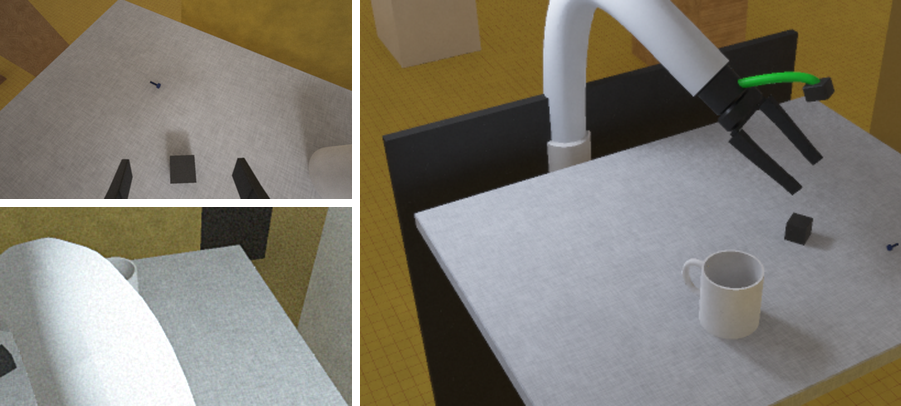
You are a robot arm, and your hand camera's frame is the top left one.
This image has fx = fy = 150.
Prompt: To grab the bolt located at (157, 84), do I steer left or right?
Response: left

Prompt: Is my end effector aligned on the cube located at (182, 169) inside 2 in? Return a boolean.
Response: False

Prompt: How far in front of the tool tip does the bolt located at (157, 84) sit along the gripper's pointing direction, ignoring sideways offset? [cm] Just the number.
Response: 16.8

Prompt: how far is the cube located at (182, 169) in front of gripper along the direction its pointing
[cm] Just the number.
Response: 4.7

